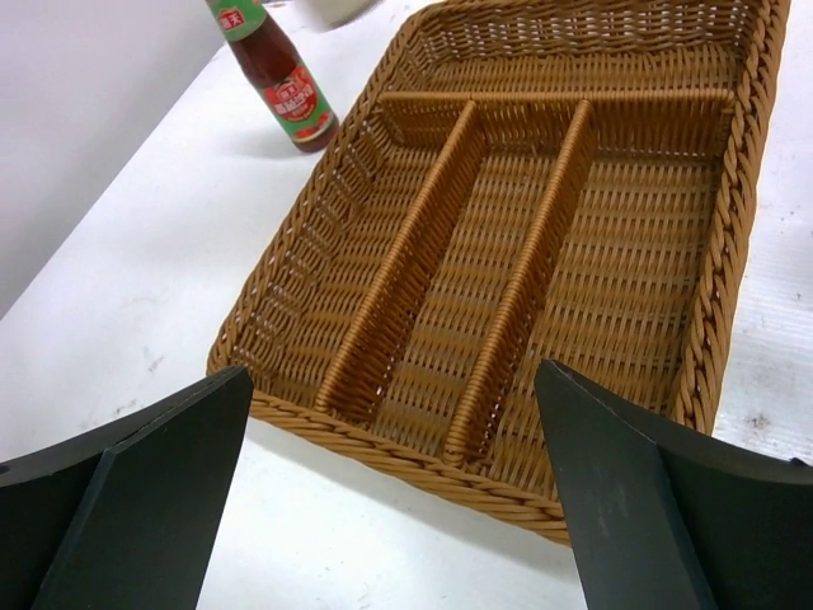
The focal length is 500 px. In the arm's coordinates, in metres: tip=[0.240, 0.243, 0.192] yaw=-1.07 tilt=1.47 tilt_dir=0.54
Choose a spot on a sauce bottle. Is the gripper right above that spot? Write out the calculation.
Sauce bottle: pixel (272, 64)
Spot straight below the gripper: (488, 475)
Error right in the image ≈ -0.140 m
Error up in the image ≈ 0.354 m
Image right, in the arm's axes = (cos(yaw), sin(yaw)) = (cos(-1.07), sin(-1.07)) = (0.480, -0.877)
Image up, in the arm's axes = (-sin(yaw), cos(yaw)) = (0.877, 0.480)
Move = error right × image right + error up × image up = -0.140 × (0.480, -0.877) + 0.354 × (0.877, 0.480) = (0.243, 0.293) m
New position = tip + move = (0.240, 0.243) + (0.243, 0.293) = (0.483, 0.536) m
Distance to move = √(0.243² + 0.293²) = 0.381 m
Lined up (within 0.02 m)? 0.381 ≥ 0.02, so no
